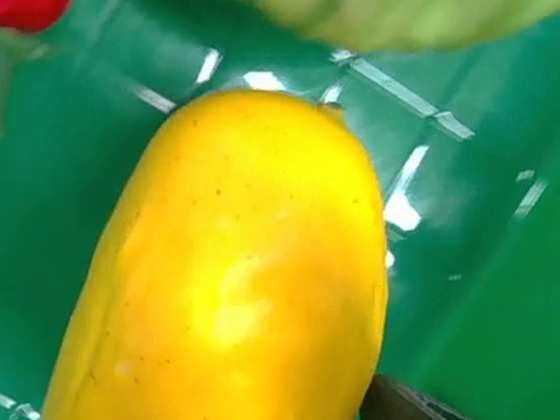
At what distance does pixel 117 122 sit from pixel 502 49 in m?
0.090

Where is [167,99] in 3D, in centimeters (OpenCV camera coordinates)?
(-2.6, -2.5, 16.3)

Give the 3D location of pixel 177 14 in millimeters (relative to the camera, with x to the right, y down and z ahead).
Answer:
(-23, -43, 161)

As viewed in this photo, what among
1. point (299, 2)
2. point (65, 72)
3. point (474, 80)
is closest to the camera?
point (299, 2)

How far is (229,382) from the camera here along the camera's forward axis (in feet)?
0.381

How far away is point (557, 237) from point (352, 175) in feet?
0.229

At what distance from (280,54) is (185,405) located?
86 mm

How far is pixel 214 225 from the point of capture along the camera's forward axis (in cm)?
11.6

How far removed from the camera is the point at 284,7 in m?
0.118

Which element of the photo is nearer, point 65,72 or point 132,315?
point 132,315

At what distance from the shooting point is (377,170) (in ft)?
0.580

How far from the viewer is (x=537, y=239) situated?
179 millimetres

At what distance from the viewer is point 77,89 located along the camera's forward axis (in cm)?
15.9

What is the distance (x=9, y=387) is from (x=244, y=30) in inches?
3.93

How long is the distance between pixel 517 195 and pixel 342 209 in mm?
77

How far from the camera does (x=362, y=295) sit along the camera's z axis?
0.128m

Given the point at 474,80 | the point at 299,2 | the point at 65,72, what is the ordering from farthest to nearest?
the point at 474,80 → the point at 65,72 → the point at 299,2

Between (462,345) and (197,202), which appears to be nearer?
(197,202)

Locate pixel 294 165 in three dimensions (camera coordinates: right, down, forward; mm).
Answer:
(2, -7, 121)

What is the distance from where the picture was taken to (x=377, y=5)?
11.2 cm

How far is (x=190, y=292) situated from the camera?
11.5 centimetres

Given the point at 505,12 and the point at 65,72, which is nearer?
the point at 505,12
